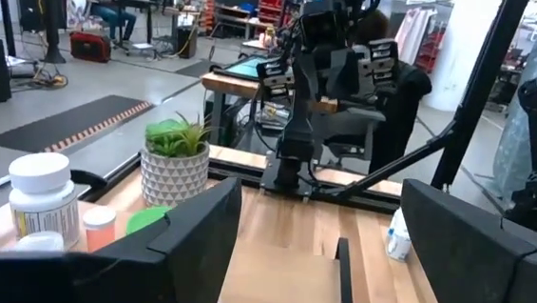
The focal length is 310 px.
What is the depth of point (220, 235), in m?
0.083
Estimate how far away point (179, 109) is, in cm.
349.1
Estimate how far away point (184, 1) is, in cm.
526.5
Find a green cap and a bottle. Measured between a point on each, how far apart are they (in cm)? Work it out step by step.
Green cap: pixel (142, 214), depth ~ 24.6 cm
Bottle: pixel (98, 218), depth ~ 28.0 cm
Difference across the image ~ 5.9 cm
Depth difference = 28.0 - 24.6 = 3.4 cm
Distance = sqrt(difference across the image**2 + depth difference**2) = sqrt(5.9**2 + 3.4**2) = 6.8 cm
